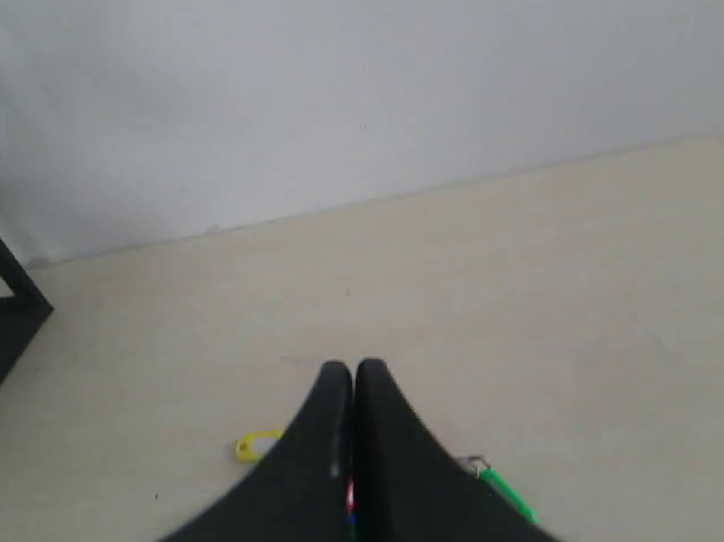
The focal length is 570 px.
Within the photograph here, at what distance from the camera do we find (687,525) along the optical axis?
0.33 meters

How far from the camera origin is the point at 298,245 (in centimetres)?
64.2

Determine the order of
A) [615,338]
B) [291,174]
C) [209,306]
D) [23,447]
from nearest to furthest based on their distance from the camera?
[615,338]
[23,447]
[209,306]
[291,174]

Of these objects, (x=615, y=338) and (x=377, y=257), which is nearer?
(x=615, y=338)

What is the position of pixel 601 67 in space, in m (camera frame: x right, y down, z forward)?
(0.240, -0.205, 0.574)

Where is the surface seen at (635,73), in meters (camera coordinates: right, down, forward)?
(0.276, -0.200, 0.580)

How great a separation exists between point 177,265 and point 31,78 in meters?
0.24

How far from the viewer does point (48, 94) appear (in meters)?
0.58

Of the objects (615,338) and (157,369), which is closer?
(615,338)

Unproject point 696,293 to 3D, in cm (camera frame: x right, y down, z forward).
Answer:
(26.4, 1.7, 46.0)

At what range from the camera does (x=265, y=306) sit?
570mm

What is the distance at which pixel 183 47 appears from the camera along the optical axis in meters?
0.55

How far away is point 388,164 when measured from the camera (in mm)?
645

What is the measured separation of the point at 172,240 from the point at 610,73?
53.1 cm

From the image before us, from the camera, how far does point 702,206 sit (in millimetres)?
539

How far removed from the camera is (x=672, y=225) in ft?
1.73

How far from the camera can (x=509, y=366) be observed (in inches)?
17.60

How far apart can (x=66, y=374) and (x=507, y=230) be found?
0.45 meters

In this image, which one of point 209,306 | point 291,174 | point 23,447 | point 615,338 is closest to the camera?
point 615,338

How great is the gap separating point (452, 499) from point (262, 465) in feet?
0.09

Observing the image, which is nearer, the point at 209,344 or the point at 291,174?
the point at 209,344

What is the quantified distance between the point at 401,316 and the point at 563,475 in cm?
19.2

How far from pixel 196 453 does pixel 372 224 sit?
0.998ft
